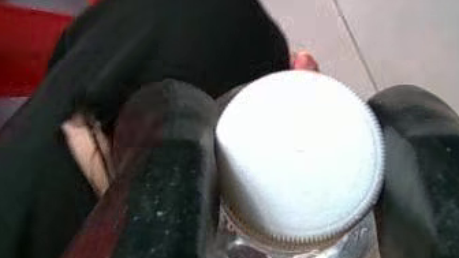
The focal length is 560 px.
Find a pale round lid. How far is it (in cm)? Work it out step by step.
Position in the image: (299, 144)
Endpoints: (299, 71), (299, 243)
Apparent size = 243 - 71 = 172 px
True size ≈ 2.6 cm
Distance from the camera = focal length * true size / apparent size = 560 * 2.6 / 172 = 8.5 cm
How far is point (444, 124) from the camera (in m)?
0.076
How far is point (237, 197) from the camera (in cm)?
8.1
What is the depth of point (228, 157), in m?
0.083
